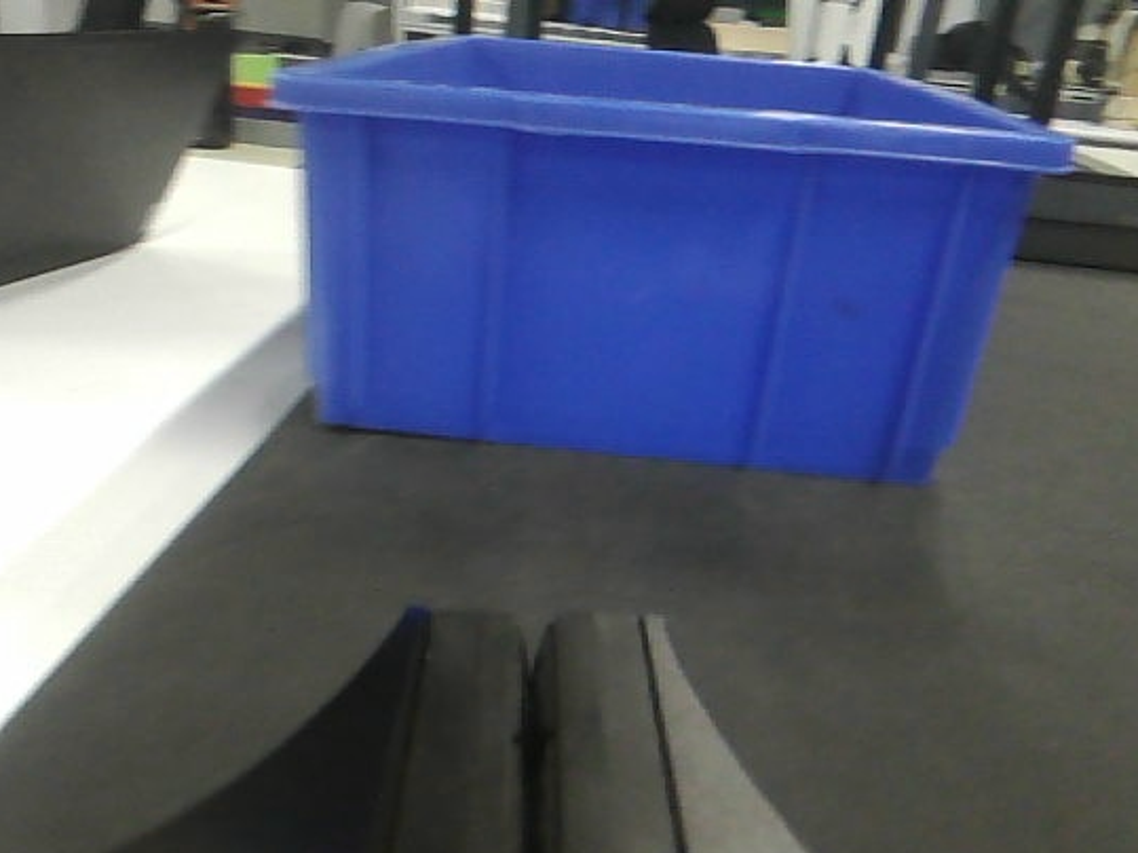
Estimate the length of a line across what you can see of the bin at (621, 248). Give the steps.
Physical size ~ 31.8 cm
Endpoints: (306, 217), (999, 287)
Size in pixels = sqrt((999 - 306)**2 + (287 - 217)**2) = 697 px
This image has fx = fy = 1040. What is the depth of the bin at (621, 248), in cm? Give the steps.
Depth = focal length * physical size / size in pixels = 1040 * 31.8 / 697 = 47.4 cm
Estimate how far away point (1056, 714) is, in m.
0.359
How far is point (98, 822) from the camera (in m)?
0.290
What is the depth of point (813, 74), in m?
0.816
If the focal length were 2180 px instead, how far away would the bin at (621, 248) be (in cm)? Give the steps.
Depth = focal length * physical size / size in pixels = 2180 * 31.8 / 697 = 99.5 cm
